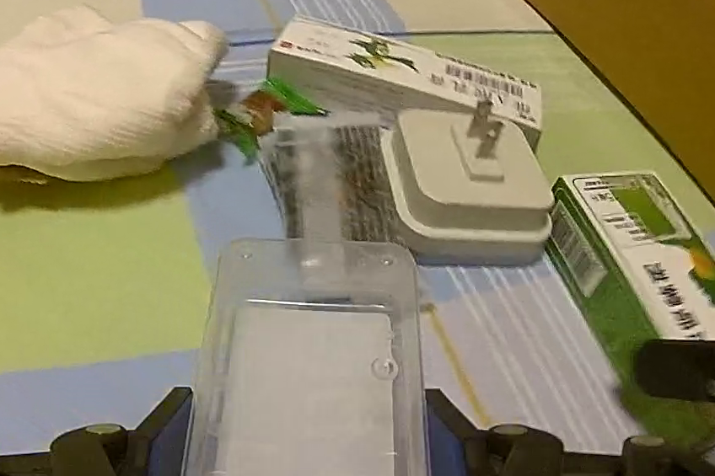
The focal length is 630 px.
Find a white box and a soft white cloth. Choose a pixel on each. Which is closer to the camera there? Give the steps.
White box: at (341, 70), depth ≈ 26.8 cm
Soft white cloth: at (83, 96), depth ≈ 20.6 cm
Depths: 20.6 < 26.8
Closer: soft white cloth
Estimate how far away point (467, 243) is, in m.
0.224
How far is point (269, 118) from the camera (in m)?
0.253
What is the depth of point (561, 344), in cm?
21.6
